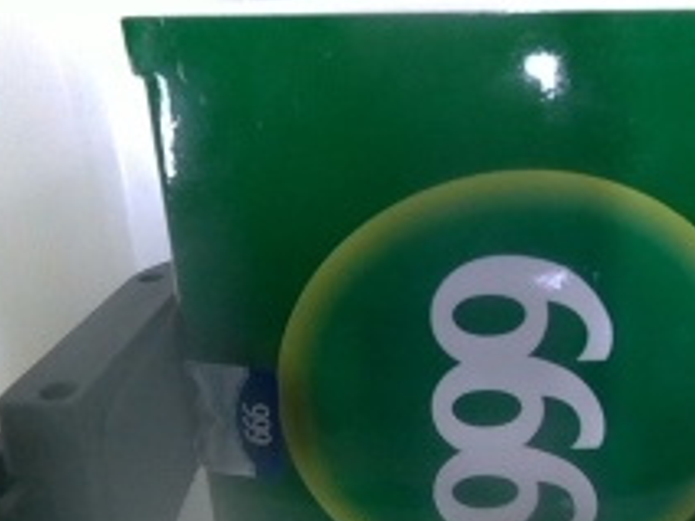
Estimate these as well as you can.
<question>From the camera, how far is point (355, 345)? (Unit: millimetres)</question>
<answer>Estimated at 77mm.</answer>
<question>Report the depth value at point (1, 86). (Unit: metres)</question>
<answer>Around 0.170m.</answer>
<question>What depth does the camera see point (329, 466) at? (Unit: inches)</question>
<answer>Looks like 3.2in.</answer>
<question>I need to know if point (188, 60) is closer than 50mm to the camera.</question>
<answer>no</answer>
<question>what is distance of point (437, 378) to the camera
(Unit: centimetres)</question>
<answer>7.6cm from the camera.</answer>
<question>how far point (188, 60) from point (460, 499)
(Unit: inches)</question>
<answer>My estimate is 2.2in.</answer>
